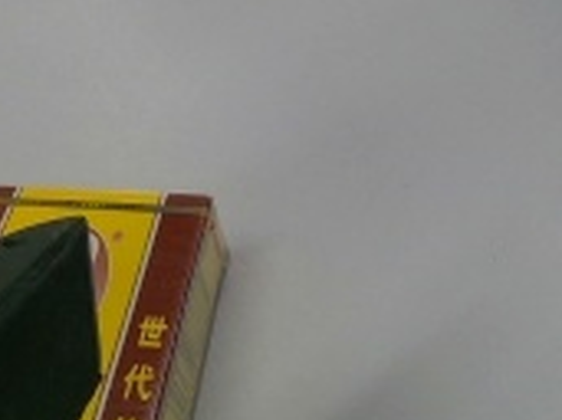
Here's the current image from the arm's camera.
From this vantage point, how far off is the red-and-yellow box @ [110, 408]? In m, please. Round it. Roughly 0.14 m from the viewpoint.
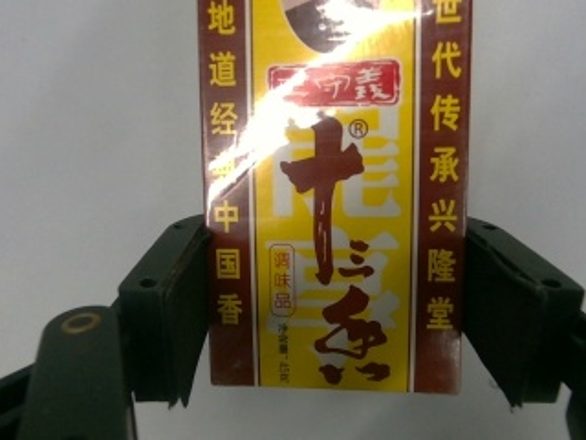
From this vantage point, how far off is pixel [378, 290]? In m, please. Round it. Roughly 0.09 m from the viewpoint.
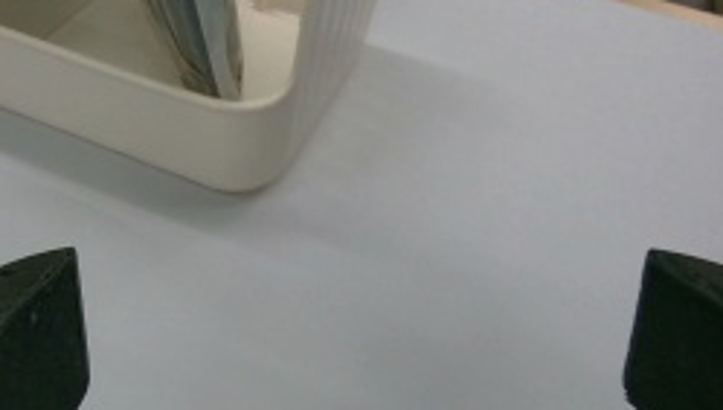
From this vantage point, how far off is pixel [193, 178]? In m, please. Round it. Roughly 0.23 m from the viewpoint.
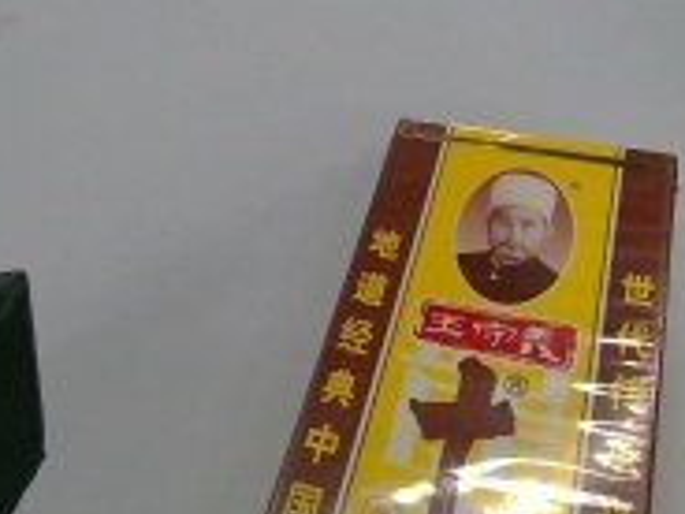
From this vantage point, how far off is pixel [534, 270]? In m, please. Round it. Roughly 0.15 m from the viewpoint.
